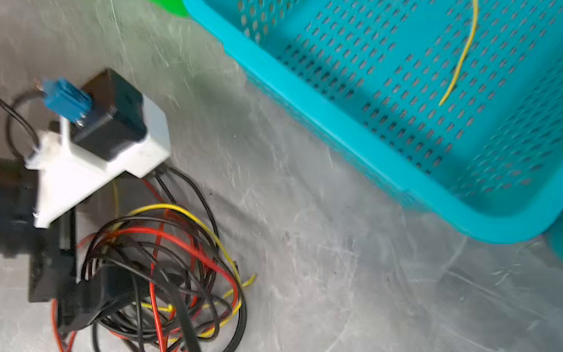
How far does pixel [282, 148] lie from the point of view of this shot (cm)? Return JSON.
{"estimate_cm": 33.7}

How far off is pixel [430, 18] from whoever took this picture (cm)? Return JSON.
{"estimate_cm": 38.1}

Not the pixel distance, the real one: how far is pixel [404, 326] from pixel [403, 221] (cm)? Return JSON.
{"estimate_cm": 7.7}

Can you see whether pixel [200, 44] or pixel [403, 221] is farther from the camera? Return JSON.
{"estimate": "pixel [200, 44]"}

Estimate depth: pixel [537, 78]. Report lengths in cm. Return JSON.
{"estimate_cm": 35.2}

